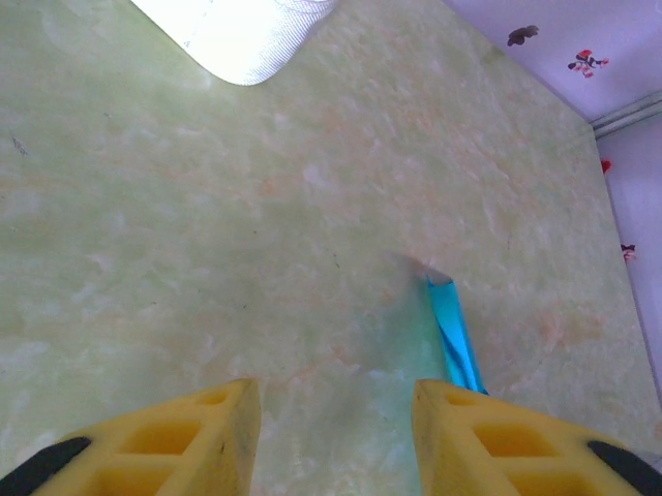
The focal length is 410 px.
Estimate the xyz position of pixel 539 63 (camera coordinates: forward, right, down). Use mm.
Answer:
(632, 327, -289)

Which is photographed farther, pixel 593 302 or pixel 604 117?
pixel 604 117

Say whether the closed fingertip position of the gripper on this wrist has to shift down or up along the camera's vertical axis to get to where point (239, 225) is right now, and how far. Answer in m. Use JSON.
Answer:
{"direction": "up", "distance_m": 0.043}

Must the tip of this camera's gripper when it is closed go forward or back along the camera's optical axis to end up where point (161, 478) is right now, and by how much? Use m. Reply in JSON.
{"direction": "back", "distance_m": 0.038}

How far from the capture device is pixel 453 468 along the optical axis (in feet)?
0.225

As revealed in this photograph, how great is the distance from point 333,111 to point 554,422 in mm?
300

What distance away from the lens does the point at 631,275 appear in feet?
2.317

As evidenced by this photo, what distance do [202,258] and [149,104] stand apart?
96 millimetres

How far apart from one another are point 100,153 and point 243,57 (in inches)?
4.23

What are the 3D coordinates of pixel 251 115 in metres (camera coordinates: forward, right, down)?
(0.280, -0.055, -0.092)

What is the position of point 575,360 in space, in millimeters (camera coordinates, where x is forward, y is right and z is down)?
(475, 289, 133)

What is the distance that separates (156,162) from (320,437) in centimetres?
19.0

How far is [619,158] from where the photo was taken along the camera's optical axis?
2.487 feet

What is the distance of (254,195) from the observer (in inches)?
10.43

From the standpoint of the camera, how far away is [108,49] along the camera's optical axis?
0.756 ft

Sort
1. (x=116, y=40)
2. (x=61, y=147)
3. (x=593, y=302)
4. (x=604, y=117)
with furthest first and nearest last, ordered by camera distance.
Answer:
(x=604, y=117), (x=593, y=302), (x=116, y=40), (x=61, y=147)

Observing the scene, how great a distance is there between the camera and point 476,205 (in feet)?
1.409

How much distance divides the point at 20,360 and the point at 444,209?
337 millimetres

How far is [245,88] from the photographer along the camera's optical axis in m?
0.284

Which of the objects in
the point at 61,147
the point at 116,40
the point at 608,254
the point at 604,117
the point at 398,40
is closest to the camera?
the point at 61,147

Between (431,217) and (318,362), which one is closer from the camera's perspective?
(318,362)

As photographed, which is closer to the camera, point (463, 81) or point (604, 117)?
point (463, 81)

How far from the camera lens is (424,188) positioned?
0.380 m

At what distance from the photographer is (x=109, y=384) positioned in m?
0.189

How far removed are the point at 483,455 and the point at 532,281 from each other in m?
0.450

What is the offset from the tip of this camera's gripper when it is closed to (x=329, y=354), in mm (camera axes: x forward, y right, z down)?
(173, -2, 41)

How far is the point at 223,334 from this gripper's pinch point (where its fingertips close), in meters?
0.148
